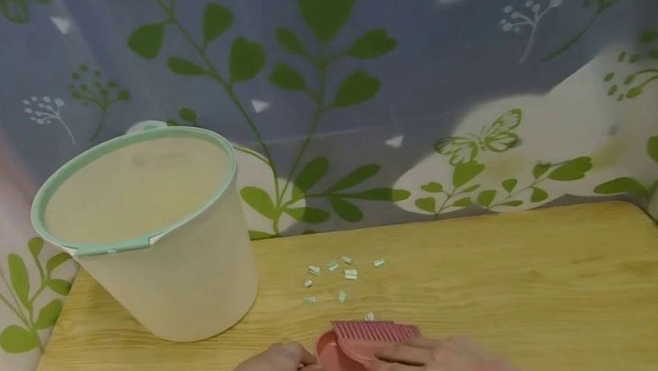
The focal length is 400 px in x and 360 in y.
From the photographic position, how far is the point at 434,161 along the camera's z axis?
65.3 centimetres

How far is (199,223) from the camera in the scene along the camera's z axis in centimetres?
41.8

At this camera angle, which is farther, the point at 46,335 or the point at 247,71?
the point at 46,335

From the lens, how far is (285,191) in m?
0.68

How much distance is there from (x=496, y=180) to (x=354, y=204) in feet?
0.73

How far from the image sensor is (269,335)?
58.2cm

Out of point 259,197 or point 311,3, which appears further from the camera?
point 259,197

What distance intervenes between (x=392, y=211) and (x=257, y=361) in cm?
38.6

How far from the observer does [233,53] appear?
50.9 cm

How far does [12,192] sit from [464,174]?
28.14 inches

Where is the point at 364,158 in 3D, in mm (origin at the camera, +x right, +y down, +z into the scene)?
(51, -43, 637)

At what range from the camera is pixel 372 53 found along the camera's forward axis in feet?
1.69

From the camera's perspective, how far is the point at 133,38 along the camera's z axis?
0.48m

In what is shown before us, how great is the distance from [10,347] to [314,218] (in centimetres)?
52.4

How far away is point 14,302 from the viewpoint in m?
0.53

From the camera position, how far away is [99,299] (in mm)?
661

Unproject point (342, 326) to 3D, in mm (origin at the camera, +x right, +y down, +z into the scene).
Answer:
(19, 212, 542)

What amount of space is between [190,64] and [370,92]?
23.5 centimetres

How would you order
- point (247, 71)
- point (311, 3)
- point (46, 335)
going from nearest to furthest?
1. point (311, 3)
2. point (247, 71)
3. point (46, 335)

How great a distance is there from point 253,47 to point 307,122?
0.438 ft

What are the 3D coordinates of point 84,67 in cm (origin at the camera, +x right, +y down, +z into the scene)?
(-32.1, -17.5, 50.3)

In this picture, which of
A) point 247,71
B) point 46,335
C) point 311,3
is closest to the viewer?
point 311,3
